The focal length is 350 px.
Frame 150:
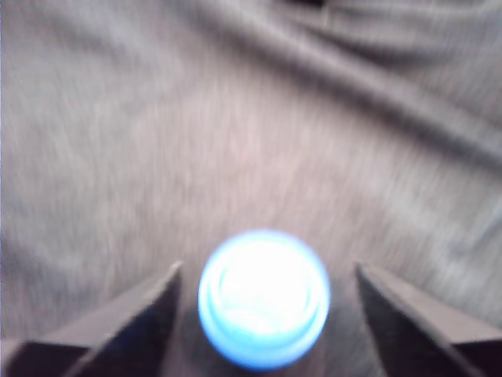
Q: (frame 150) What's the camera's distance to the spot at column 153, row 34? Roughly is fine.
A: Roughly 0.23 m.
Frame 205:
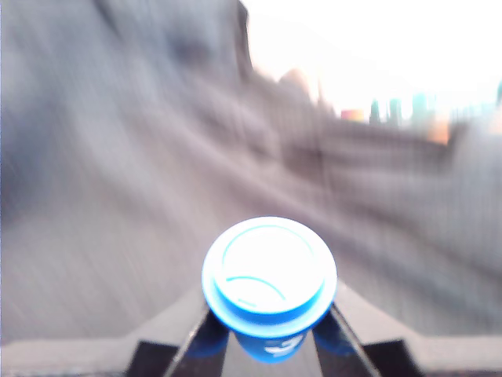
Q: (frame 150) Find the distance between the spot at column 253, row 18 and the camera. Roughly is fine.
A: Roughly 0.22 m.
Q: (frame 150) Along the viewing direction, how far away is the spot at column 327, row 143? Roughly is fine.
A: Roughly 0.18 m.
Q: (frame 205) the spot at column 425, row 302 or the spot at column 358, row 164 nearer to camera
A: The spot at column 425, row 302.
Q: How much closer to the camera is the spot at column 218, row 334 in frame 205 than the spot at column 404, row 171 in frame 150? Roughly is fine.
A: 0.07 m.
